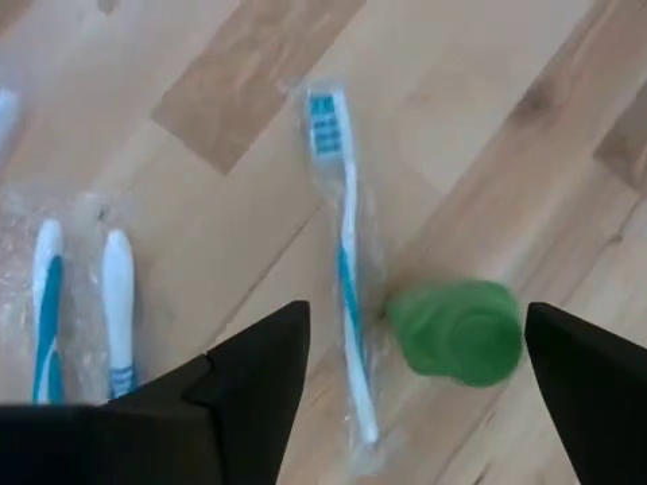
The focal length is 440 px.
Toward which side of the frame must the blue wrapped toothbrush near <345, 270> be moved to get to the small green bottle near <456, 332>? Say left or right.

right

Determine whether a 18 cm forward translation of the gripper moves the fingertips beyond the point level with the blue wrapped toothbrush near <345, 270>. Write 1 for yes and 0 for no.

1

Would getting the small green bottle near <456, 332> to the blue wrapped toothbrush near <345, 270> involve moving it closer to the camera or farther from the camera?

farther

